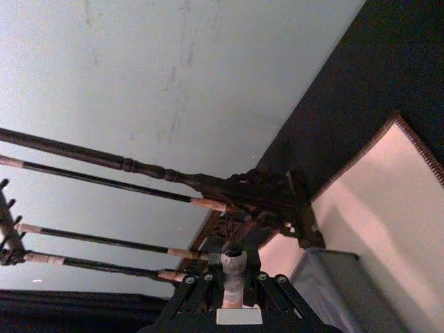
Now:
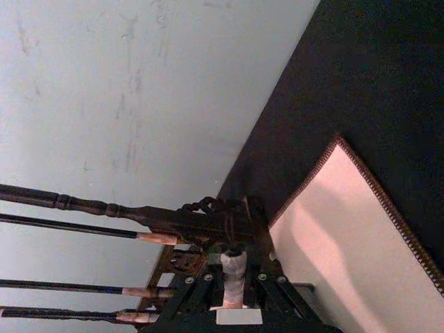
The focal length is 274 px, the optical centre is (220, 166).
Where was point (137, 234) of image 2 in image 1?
[191, 198]
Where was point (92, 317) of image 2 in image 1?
[137, 272]
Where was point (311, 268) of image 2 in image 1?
[356, 240]
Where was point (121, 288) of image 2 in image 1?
[167, 249]
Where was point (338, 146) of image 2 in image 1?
[395, 124]
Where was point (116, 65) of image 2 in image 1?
[170, 37]
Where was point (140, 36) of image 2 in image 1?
[197, 9]
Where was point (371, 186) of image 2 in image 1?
[429, 164]
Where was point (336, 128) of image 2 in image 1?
[394, 107]
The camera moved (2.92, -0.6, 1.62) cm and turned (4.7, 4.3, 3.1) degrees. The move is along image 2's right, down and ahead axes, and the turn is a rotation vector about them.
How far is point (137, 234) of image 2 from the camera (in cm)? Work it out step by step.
Same point in image 1: (191, 198)
Lens distortion: small
With the camera's turn undone = (191, 198) rotated by (-4.7, -4.3, -3.1) degrees = (172, 224)
Disparity in x = 172 - 137 = 35 px
Pixels from centre = 172 - 220 = -48 px
Depth = (focal length * move right - pixels from centre * move ahead) / disparity = (274 * 2.92 - (-48) * 1.62) / 35 = (800.08 - (-77.76)) / 35 = 877.84 / 35 = 25.1 cm
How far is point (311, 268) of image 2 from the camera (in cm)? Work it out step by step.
Same point in image 1: (356, 240)
Lens distortion: small
With the camera's turn undone = (356, 240) rotated by (-4.7, -4.3, -3.1) degrees = (338, 255)
Disparity in x = 338 - 311 = 27 px
Pixels from centre = 338 - 220 = 118 px
Depth = (focal length * move right - pixels from centre * move ahead) / disparity = (274 * 2.92 - 118 * 1.62) / 27 = (800.08 - 191.16) / 27 = 608.92 / 27 = 22.6 cm
